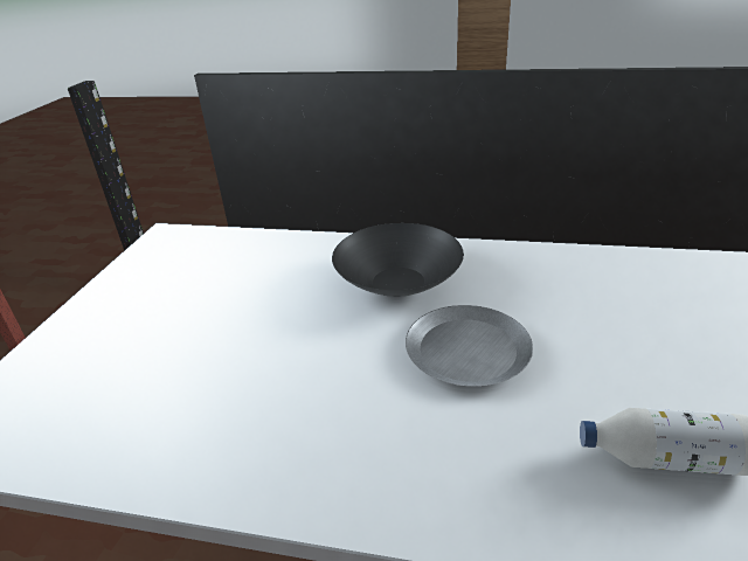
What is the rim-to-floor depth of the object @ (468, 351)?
about 1.3 cm
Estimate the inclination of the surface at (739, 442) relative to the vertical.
about 51°
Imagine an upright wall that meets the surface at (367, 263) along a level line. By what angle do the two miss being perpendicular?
about 36°
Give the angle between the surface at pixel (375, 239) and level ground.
about 44°
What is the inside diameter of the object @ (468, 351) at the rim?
about 18.4 cm
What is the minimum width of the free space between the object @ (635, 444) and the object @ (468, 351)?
about 11.8 cm
